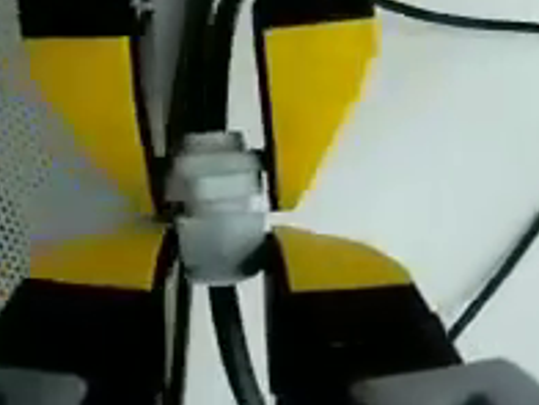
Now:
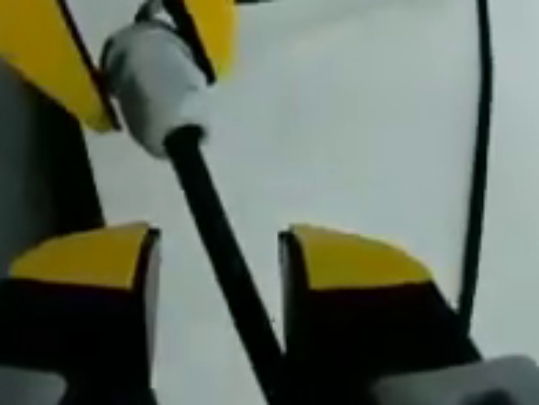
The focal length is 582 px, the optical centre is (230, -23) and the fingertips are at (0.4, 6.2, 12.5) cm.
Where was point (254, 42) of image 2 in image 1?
[404, 52]
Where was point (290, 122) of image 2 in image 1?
[409, 136]
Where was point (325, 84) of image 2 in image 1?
[455, 107]
